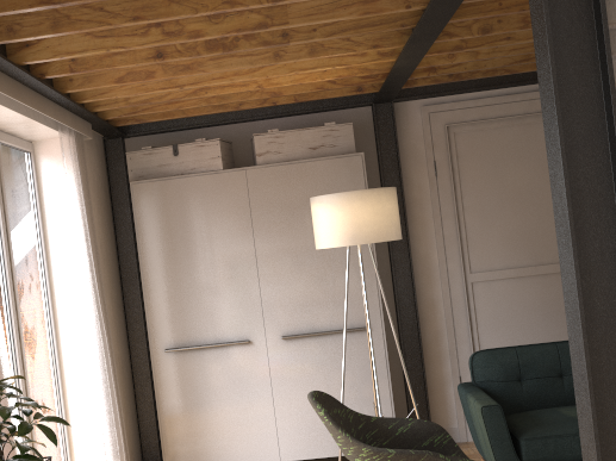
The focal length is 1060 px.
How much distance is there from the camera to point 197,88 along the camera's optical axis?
6030 mm

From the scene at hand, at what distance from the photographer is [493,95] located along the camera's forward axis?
7.36 metres

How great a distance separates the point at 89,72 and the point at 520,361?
9.21 feet

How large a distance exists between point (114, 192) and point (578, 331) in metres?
5.11

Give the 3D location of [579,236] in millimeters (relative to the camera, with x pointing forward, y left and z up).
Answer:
(2566, -633, -15)

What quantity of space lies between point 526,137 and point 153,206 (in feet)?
8.43

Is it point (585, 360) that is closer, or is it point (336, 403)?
point (585, 360)

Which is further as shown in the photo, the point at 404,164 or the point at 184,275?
the point at 404,164

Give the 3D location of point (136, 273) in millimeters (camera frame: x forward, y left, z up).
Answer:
(7171, 1177, -294)

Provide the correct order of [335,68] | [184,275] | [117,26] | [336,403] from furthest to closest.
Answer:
1. [184,275]
2. [335,68]
3. [336,403]
4. [117,26]

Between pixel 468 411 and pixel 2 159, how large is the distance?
2813 millimetres

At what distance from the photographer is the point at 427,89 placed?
23.8 ft

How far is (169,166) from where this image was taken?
6.82 metres

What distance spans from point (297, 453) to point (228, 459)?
44 centimetres

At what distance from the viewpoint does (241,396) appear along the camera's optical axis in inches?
265

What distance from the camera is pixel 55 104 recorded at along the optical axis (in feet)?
17.6

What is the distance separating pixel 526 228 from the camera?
7.34 meters

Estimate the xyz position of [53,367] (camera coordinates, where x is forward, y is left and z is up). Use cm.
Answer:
(592, 146, -79)

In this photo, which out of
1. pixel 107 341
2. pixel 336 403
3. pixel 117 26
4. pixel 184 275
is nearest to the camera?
pixel 117 26

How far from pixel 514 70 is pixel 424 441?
287cm

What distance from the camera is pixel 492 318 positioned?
7332 mm

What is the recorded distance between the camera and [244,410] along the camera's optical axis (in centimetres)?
674

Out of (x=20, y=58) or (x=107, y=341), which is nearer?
(x=20, y=58)
